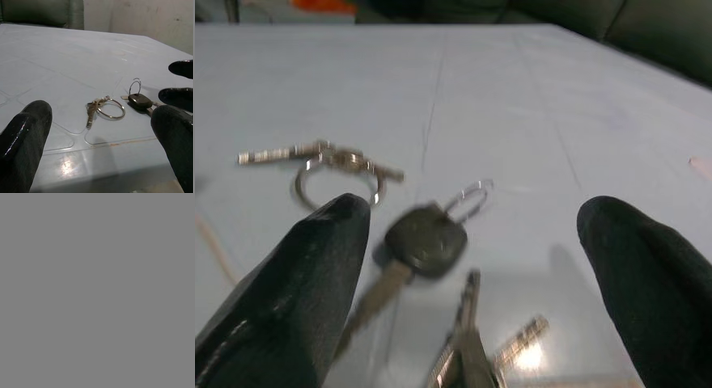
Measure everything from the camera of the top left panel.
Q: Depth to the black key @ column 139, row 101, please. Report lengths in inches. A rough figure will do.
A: I'd say 9 in.
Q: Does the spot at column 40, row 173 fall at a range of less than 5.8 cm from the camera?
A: No.
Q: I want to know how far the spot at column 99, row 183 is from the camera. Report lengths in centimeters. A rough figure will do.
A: It's about 14 cm away.
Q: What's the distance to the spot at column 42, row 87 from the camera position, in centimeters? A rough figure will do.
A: 25 cm, roughly.
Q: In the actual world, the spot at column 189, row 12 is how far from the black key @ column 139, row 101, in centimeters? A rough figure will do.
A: Around 98 cm.
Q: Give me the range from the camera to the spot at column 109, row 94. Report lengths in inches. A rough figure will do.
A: Roughly 10 in from the viewpoint.
